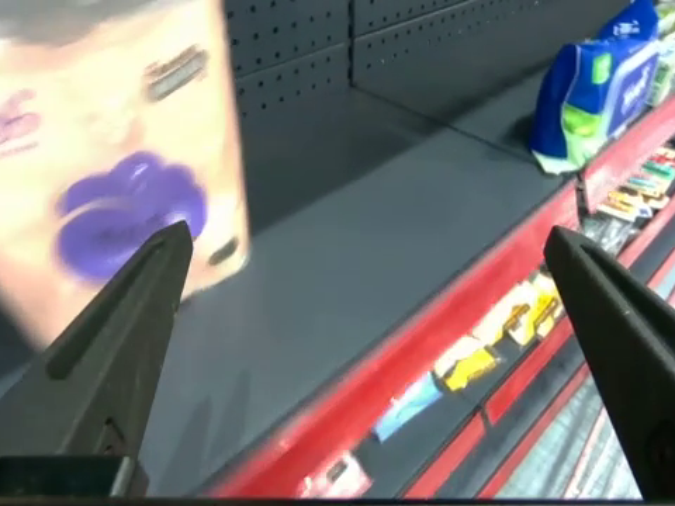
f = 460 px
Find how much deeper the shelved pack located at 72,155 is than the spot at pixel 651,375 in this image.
0.117m
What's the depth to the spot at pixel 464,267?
0.321m
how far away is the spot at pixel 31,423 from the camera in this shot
0.070m
